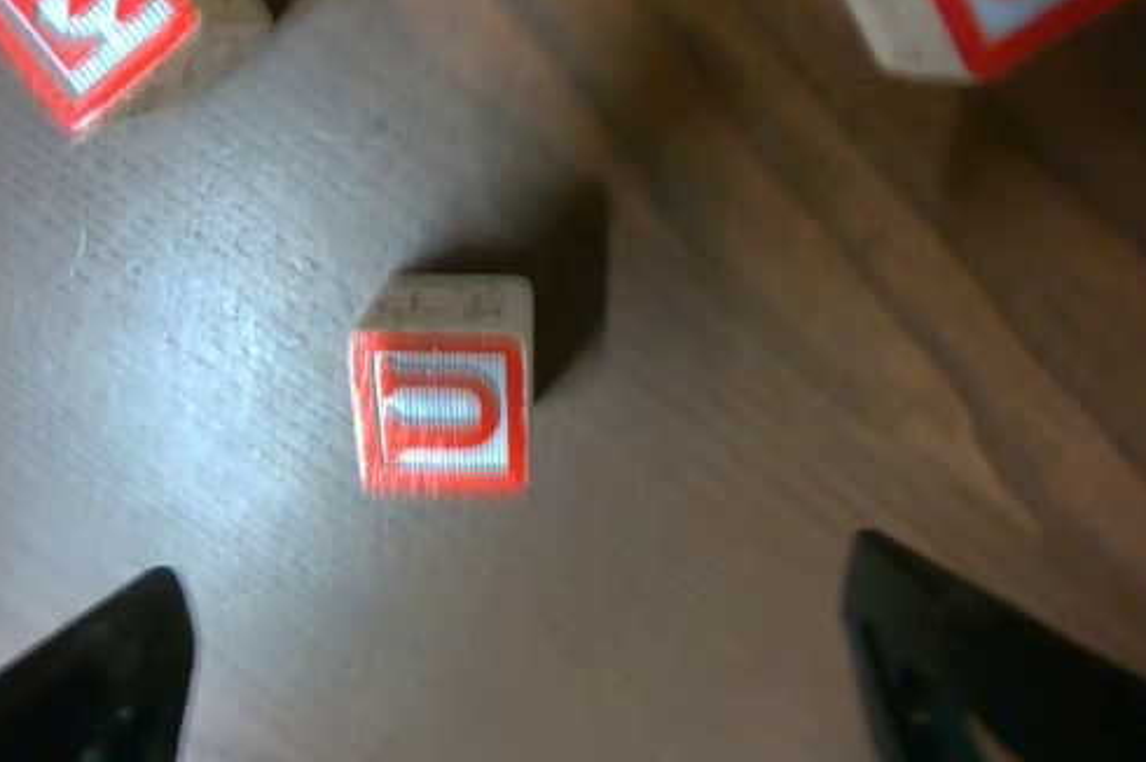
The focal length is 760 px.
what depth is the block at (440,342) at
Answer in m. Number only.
0.124
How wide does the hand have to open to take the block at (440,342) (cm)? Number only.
3.0
